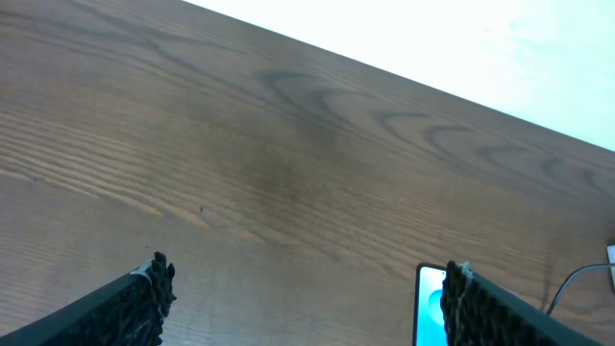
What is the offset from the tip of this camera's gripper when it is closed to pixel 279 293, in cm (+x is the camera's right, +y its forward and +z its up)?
(-3.8, 29.8, -11.8)

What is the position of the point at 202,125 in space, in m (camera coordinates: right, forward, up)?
(-0.155, 0.450, 0.069)

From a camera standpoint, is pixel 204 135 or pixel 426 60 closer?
pixel 204 135

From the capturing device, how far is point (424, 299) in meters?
0.43

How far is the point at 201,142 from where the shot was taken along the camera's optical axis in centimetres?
44.0

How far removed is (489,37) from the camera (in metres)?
0.47

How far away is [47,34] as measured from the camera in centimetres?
44.7

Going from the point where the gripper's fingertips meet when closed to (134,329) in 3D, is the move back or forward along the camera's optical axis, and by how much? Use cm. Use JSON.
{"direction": "back", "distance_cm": 2.0}

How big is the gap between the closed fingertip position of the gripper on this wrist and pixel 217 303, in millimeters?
323

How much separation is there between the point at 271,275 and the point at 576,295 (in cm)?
48.3

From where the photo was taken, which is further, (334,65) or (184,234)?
(334,65)

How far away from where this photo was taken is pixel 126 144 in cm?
41.5

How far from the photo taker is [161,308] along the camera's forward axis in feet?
0.29

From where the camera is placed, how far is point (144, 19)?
492 mm

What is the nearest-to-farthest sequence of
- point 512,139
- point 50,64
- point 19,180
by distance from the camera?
point 19,180, point 50,64, point 512,139

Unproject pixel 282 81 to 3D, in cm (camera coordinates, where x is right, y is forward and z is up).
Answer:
(-4.5, 50.9, 15.0)

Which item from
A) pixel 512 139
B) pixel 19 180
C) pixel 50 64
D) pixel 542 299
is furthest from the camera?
pixel 512 139

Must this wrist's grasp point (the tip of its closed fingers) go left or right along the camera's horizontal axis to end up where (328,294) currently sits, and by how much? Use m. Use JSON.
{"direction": "right", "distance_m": 0.025}

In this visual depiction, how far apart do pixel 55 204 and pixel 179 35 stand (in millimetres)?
303

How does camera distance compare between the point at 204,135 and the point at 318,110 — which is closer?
the point at 204,135

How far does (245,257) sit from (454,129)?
41.7cm

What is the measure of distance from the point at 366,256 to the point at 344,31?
0.36m

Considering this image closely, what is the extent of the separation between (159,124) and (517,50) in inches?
21.41

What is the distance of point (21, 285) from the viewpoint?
13.25 inches

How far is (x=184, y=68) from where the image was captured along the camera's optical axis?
477mm

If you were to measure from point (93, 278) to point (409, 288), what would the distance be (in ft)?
1.30

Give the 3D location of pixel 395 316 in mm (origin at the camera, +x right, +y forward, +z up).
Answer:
(114, 415, -191)
